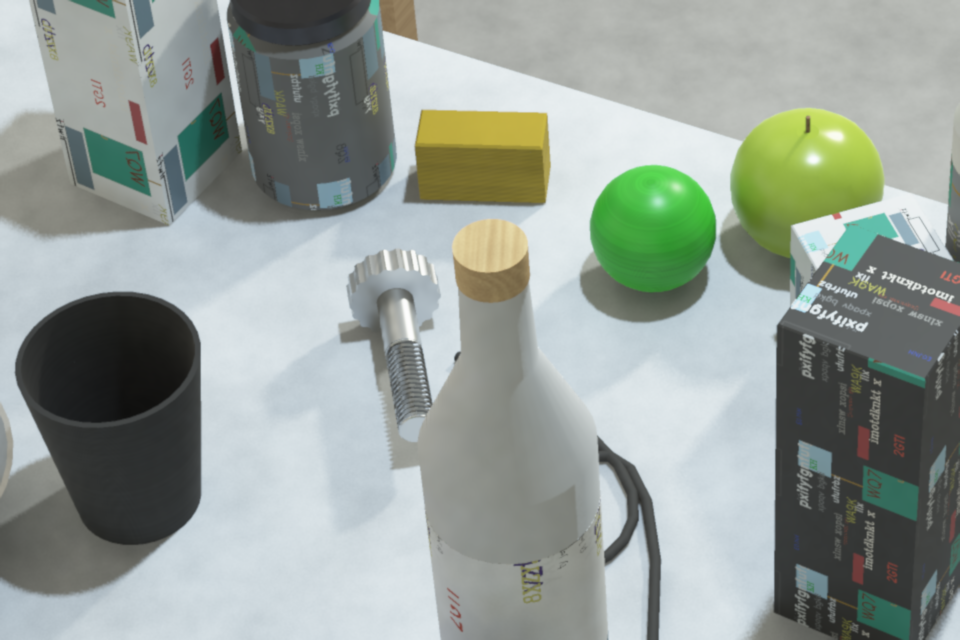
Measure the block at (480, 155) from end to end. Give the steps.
True size: about 7.3 cm
Opposite edges: (415, 154), (549, 157)
Apparent size = sqrt((549 - 415)^2 + (157 - 154)^2) = 134 px
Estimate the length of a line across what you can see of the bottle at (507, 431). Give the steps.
True size: about 7.4 cm
Opposite edges: (418, 437), (595, 426)
Apparent size = sqrt((595 - 418)^2 + (437 - 426)^2) = 177 px
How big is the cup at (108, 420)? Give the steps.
True size: about 12.4 cm
Opposite edges: (107, 292), (109, 541)
Apparent size = sqrt((109 - 107)^2 + (541 - 292)^2) = 249 px
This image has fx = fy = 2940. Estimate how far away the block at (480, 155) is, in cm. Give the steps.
Distance = focal length * true size / apparent size = 2940 * 7.3 / 134 = 160.2 cm
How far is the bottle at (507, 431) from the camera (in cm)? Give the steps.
Distance = focal length * true size / apparent size = 2940 * 7.4 / 177 = 122.9 cm
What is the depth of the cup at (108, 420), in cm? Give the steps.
Distance = focal length * true size / apparent size = 2940 * 12.4 / 249 = 146.4 cm
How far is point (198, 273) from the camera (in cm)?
158.7
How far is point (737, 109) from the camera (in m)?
3.05
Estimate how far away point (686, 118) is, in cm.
304.4
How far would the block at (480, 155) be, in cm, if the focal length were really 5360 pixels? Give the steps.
Distance = focal length * true size / apparent size = 5360 * 7.3 / 134 = 292.0 cm
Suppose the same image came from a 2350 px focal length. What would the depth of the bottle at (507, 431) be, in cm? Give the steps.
Distance = focal length * true size / apparent size = 2350 * 7.4 / 177 = 98.2 cm
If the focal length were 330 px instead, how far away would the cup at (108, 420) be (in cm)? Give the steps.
Distance = focal length * true size / apparent size = 330 * 12.4 / 249 = 16.4 cm
